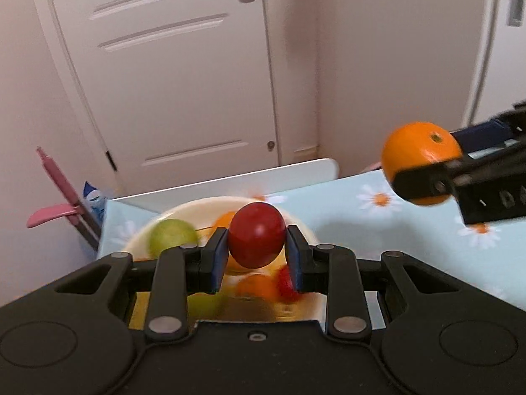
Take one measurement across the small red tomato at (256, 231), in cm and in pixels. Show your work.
Physical span ~ 3.1 cm
Opposite edges: (255, 268), (258, 202)
Span in the image = sqrt((258 - 255)**2 + (268 - 202)**2) = 66 px
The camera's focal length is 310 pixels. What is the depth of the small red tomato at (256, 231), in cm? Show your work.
Depth = focal length * physical span / span in the image = 310 * 3.1 / 66 = 14.6 cm
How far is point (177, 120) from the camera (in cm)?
128.2
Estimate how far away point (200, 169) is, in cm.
146.9
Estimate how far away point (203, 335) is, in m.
0.058
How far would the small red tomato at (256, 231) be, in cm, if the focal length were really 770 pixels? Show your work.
Depth = focal length * physical span / span in the image = 770 * 3.1 / 66 = 36.2 cm
